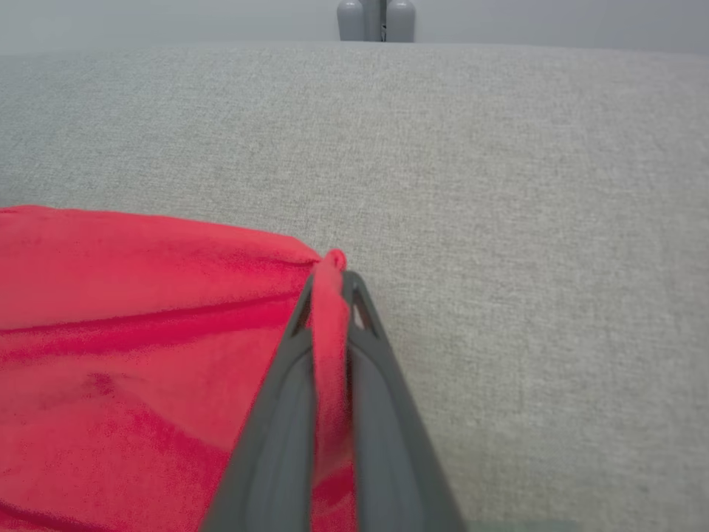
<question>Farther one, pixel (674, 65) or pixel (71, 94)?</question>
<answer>Pixel (71, 94).</answer>
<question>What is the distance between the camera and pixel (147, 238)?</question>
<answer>15.5 cm.</answer>
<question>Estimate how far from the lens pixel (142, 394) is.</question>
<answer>13.5 cm.</answer>
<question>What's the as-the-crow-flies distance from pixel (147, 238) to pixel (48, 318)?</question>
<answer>5.5 cm.</answer>
